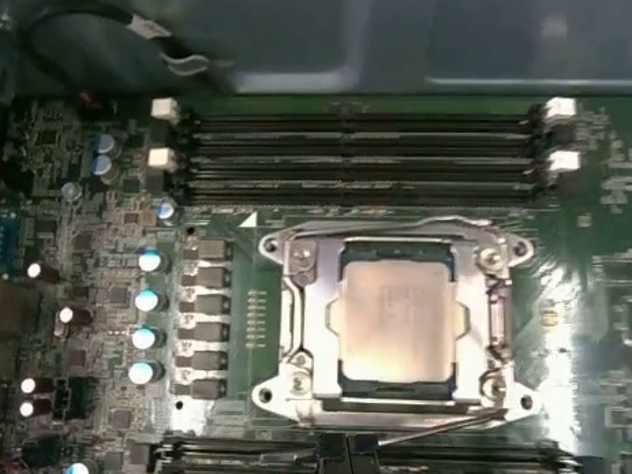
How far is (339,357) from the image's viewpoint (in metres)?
0.193

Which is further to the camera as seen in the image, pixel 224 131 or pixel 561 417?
pixel 224 131

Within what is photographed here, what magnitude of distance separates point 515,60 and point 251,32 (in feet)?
0.313

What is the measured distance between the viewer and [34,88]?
219 mm

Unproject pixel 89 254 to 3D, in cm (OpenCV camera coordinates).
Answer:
(-8.9, 0.7, 21.1)

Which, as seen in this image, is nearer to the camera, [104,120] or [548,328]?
[548,328]

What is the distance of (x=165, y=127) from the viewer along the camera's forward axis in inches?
7.93

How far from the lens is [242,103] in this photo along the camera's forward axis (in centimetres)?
22.2

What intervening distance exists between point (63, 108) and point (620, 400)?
0.803ft

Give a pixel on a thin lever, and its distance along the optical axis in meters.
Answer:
(455,426), 0.191 meters

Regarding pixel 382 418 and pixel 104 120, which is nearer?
pixel 382 418

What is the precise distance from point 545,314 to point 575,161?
2.22 inches

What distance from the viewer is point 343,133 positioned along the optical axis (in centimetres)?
21.7

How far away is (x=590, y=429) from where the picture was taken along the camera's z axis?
19.0 centimetres

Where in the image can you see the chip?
[395,316]

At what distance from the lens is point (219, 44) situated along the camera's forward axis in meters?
0.196

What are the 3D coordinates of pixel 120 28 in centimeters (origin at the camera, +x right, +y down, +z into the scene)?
(-6.5, -7.0, 18.2)

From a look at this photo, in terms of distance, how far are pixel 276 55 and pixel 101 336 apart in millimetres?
125

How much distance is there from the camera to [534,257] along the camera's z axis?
0.204 m

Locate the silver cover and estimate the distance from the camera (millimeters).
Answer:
(492, 313), 194 millimeters
